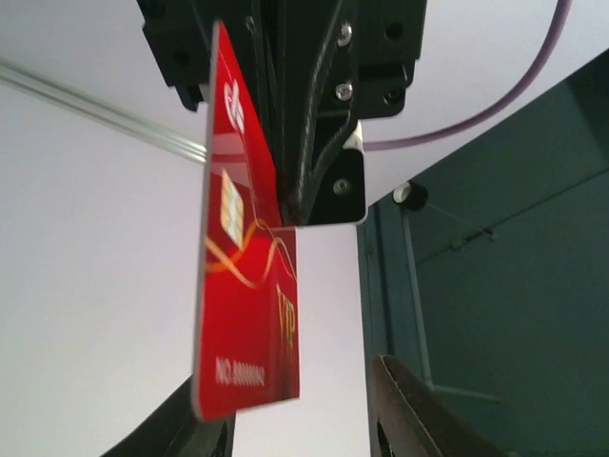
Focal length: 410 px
Comparing the surface at (125, 249) with the surface at (605, 205), the object at greater depth is the surface at (605, 205).
The estimated depth of the surface at (426, 367) from the camera is 2.26 m.
Behind the surface at (337, 241), at a greater camera distance, sits the surface at (507, 291), by 1.12 m.
For the surface at (575, 93) versus the surface at (342, 410), the deeper object is the surface at (575, 93).
